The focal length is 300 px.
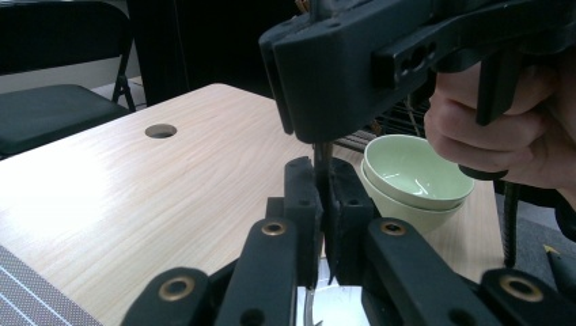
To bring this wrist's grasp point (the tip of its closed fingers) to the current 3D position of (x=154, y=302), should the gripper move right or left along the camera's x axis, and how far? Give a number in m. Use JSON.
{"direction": "left", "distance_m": 0.033}

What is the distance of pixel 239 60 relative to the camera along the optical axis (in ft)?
4.51

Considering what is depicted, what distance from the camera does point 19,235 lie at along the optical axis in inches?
11.35

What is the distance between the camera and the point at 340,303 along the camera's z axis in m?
0.25

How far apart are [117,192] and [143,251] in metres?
0.10

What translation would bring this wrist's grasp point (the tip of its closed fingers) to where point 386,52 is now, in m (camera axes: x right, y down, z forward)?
(0.012, -0.032, -0.048)

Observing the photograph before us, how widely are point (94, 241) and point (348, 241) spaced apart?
312 millimetres

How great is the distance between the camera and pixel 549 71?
0.380ft

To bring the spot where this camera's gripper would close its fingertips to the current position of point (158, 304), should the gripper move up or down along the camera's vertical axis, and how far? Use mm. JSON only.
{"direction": "down", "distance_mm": 17}

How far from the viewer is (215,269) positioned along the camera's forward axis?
0.29m

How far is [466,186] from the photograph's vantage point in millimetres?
319

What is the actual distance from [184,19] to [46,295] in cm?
140.8

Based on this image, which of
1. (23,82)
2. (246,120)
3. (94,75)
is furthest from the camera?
(94,75)

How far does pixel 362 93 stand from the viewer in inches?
2.65

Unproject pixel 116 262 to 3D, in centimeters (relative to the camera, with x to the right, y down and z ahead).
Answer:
(-16.4, 9.5, 27.8)

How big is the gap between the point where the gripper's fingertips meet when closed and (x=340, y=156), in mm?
383

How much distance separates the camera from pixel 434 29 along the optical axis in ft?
0.23

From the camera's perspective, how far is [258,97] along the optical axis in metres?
0.66

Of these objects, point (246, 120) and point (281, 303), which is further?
point (246, 120)

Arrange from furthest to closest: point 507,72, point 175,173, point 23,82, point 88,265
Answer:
point 23,82 > point 175,173 > point 88,265 > point 507,72

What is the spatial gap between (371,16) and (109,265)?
31.0cm

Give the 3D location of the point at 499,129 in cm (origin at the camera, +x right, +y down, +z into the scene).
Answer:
(9.3, -1.5, 12.9)

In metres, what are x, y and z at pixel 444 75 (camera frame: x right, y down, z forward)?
(0.068, -0.038, 0.128)

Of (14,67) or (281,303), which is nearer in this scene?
(281,303)

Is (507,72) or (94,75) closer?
(507,72)

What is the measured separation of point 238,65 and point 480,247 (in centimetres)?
127.1

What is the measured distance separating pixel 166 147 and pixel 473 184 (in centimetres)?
40.9
